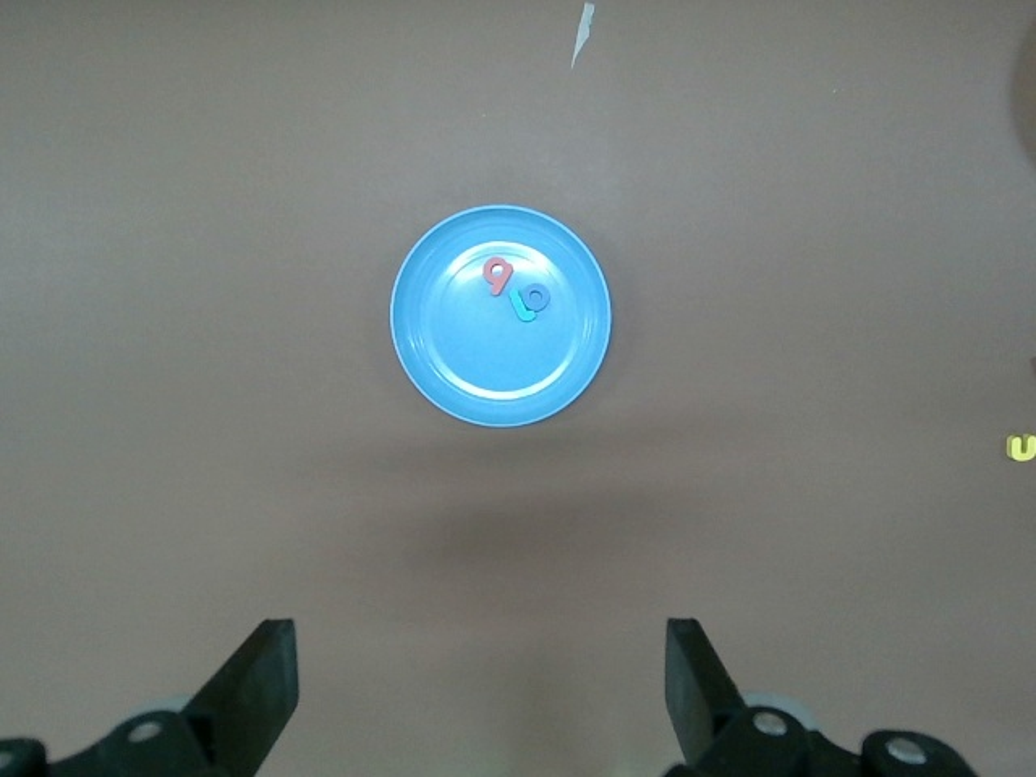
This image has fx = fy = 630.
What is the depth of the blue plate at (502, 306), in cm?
56.2
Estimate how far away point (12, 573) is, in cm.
63.2
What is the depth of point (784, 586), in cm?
62.4
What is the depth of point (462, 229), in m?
0.56
